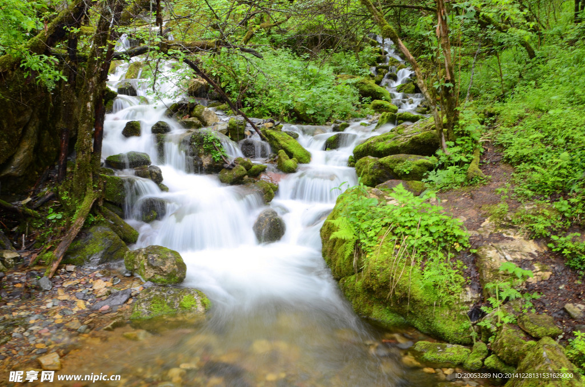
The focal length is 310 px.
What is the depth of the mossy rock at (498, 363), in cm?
308.0
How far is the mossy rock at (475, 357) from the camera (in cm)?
323.6
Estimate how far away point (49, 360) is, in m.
3.246
